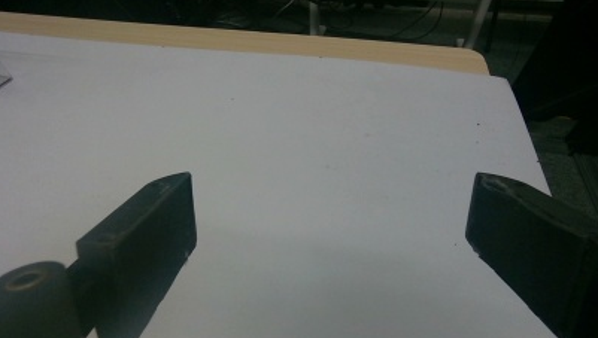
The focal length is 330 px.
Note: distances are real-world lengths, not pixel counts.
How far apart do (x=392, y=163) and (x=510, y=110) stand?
13.5 cm

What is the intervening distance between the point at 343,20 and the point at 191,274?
6.072 feet

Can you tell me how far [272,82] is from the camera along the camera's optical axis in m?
0.340

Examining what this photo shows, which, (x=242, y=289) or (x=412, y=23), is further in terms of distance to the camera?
(x=412, y=23)

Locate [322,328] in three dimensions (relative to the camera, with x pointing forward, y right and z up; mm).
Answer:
(180, 13, -89)

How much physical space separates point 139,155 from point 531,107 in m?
1.249

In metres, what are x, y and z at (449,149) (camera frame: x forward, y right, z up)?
(0.266, 0.124, 0.016)

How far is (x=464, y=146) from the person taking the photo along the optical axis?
0.268 metres

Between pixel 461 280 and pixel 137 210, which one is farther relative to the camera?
pixel 461 280

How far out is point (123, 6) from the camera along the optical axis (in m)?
1.333

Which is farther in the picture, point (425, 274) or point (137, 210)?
point (425, 274)

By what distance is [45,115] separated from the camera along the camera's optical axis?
0.318 metres

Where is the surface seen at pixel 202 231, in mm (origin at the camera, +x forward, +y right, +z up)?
(224, -67, -43)

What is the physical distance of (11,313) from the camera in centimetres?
4.8

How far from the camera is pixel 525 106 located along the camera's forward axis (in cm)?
110.3

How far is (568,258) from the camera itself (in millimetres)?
62

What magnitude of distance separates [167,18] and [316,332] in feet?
5.479

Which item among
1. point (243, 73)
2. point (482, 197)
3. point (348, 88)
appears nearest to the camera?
point (482, 197)

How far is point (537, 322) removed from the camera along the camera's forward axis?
6.99 inches

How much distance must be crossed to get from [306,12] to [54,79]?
5.626 feet

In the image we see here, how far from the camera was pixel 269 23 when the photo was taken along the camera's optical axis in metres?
1.769

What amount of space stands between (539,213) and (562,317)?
0.82 inches

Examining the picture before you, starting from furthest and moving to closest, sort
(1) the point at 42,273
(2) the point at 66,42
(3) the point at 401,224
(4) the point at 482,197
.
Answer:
1. (2) the point at 66,42
2. (3) the point at 401,224
3. (4) the point at 482,197
4. (1) the point at 42,273
